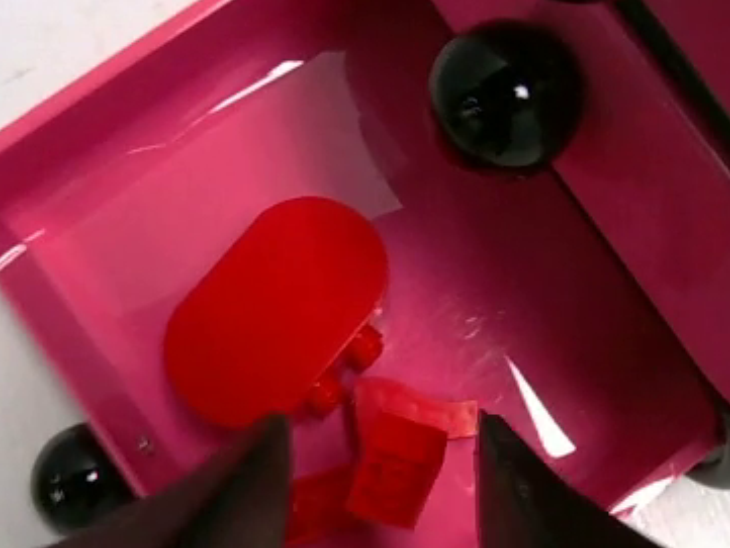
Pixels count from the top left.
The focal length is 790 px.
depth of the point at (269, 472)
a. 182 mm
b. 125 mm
b.
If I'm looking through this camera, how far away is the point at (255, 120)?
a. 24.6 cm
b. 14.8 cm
a.
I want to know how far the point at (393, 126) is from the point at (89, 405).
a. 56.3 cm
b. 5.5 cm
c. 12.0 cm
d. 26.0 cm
c.
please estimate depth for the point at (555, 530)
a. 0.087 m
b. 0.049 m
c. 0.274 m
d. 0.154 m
a.
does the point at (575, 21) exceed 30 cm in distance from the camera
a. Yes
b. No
b.
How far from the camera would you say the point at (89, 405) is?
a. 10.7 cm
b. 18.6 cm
b.
